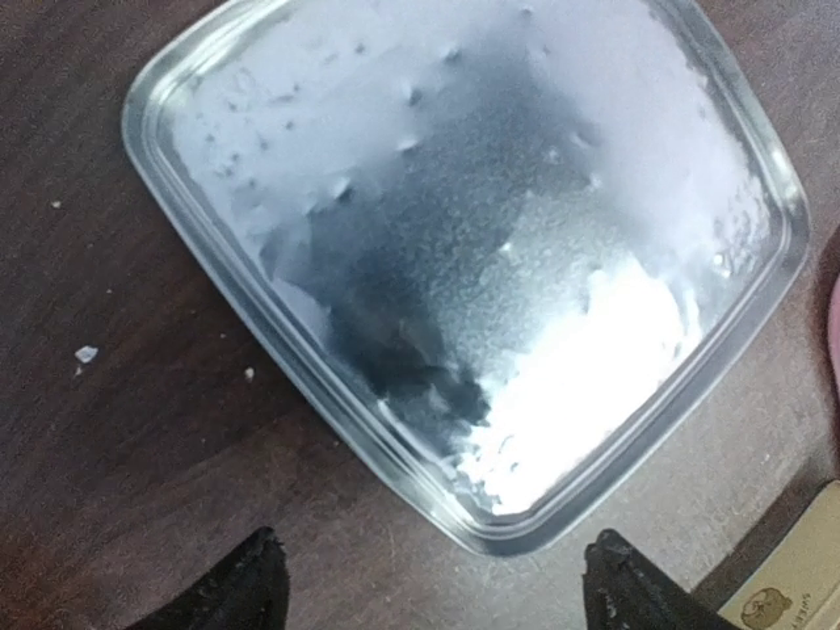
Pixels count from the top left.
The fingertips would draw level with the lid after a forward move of 6 cm.
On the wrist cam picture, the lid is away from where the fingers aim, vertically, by 6 cm up.
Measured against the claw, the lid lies right.
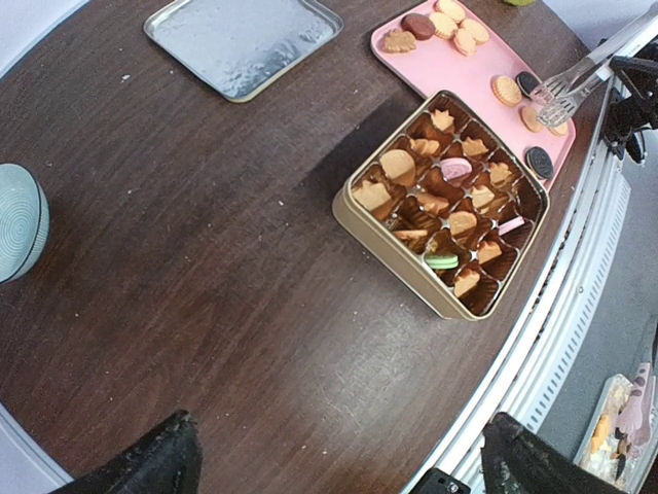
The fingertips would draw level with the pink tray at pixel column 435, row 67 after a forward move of 40 cm.
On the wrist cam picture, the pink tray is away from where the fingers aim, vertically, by 15 cm up.
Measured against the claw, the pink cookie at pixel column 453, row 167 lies right.
